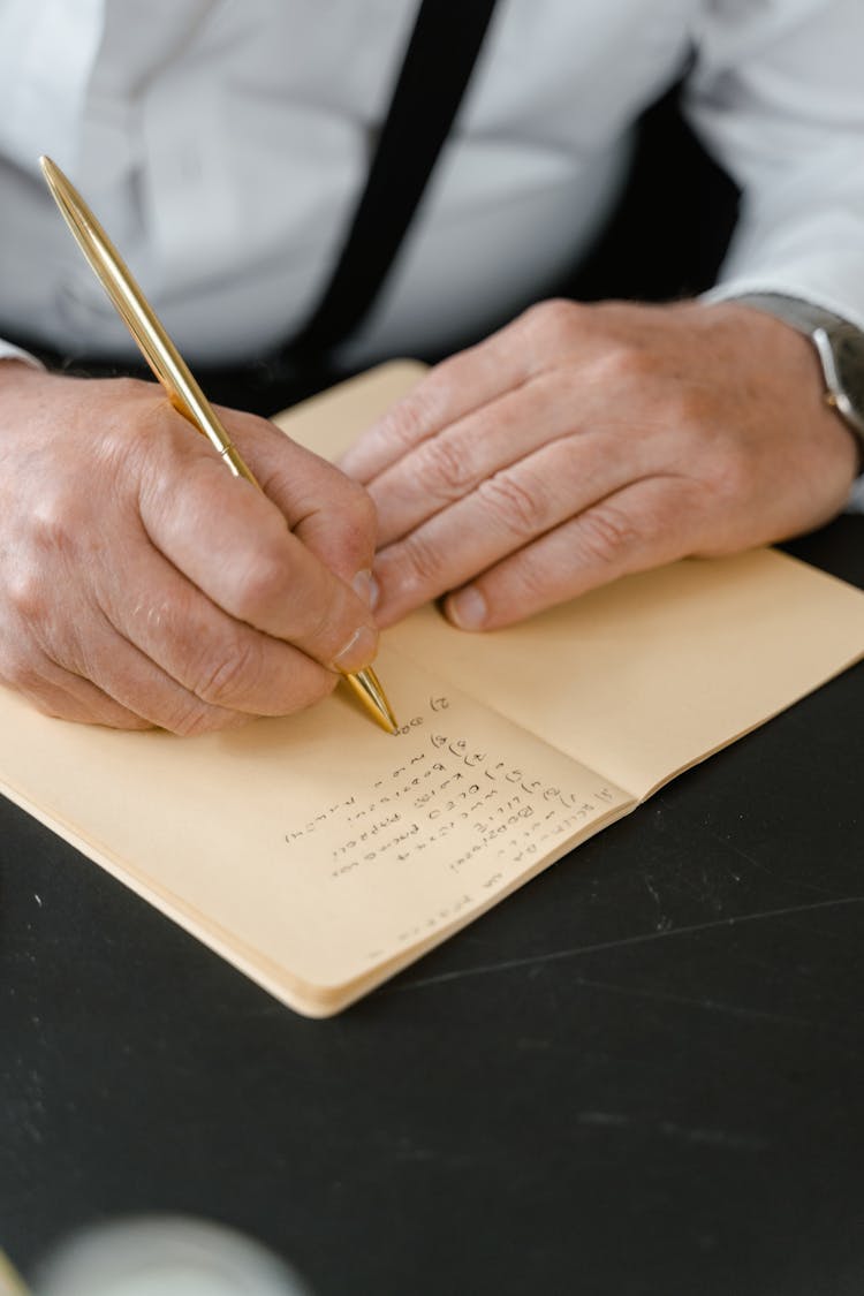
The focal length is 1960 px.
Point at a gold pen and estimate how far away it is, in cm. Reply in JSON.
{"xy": [171, 371], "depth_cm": 37.4}
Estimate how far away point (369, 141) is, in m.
0.514
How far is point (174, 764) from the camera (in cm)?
37.1
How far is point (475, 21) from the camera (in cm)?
47.8
